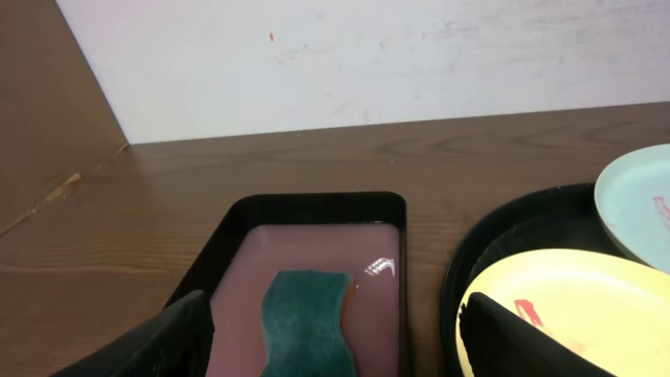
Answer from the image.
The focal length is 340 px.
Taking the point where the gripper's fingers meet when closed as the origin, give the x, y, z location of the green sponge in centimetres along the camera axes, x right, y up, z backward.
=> -2.7, -5.8, -16.3
